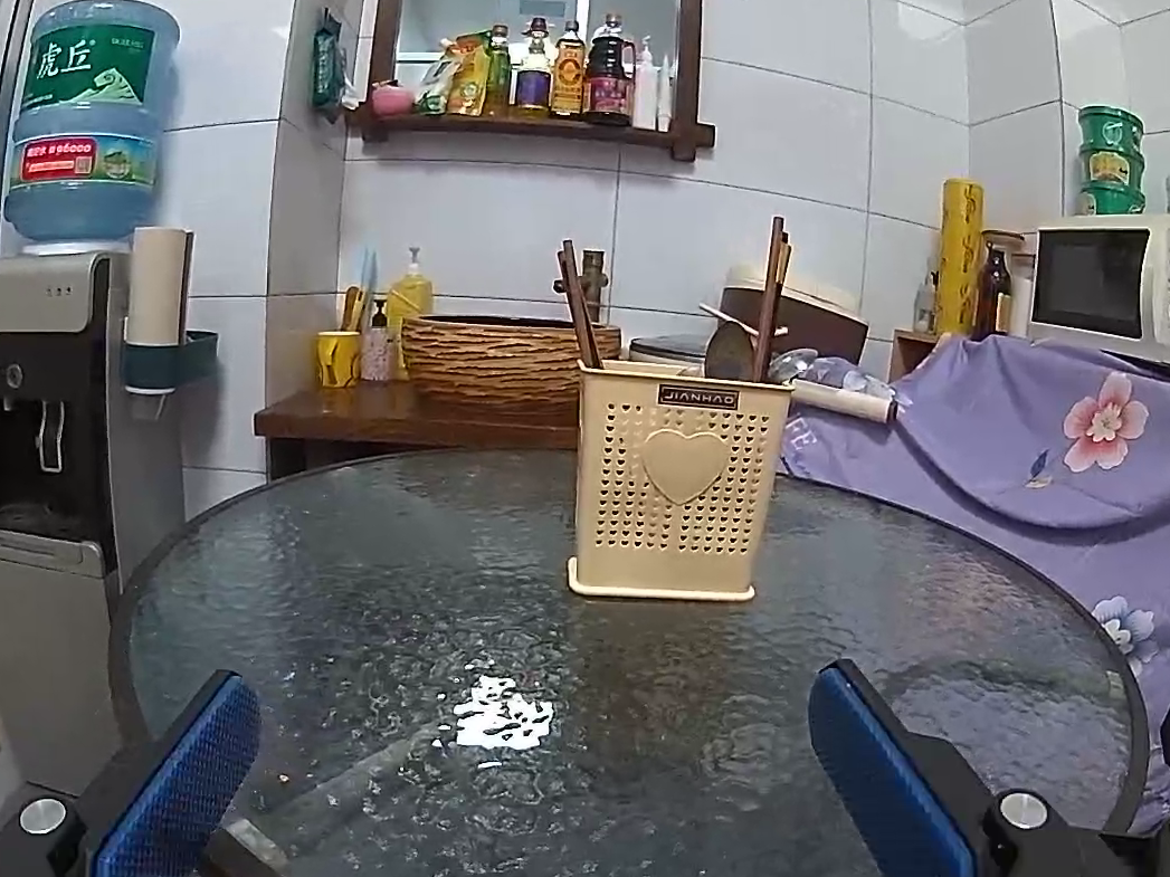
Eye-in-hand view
Input: Depth to the microwave located at column 1093, row 294, please.
Output: 0.877 meters
Input: I need the width of the cream perforated utensil holder located at column 677, row 460.
Output: 0.133 meters
Input: Please estimate how far the cream perforated utensil holder located at column 677, row 460 lies from the woven basket located at column 466, row 360.
Output: 0.661 meters
